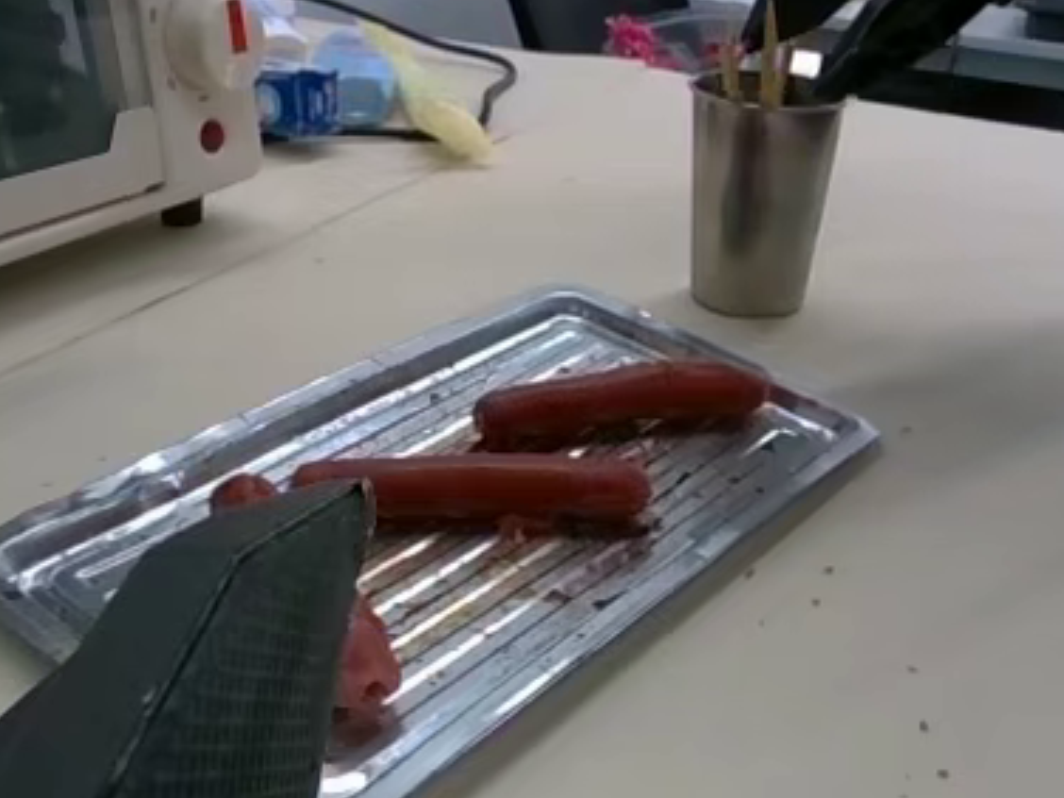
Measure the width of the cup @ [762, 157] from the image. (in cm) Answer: About 5.0 centimeters.
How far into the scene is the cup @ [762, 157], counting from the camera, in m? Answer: About 0.411 meters.
